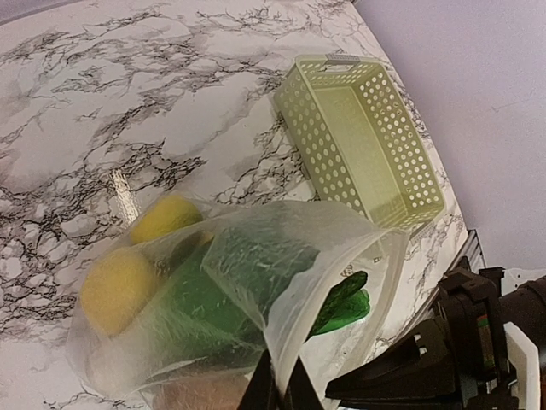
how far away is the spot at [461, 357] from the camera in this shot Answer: About 10.2 cm.
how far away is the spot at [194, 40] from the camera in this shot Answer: About 36.2 cm.
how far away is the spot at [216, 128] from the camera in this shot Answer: About 35.2 cm.
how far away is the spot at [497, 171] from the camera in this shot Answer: About 55.3 cm.
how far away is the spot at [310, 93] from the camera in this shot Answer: About 33.7 cm.
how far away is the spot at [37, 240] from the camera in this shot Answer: About 22.4 cm.
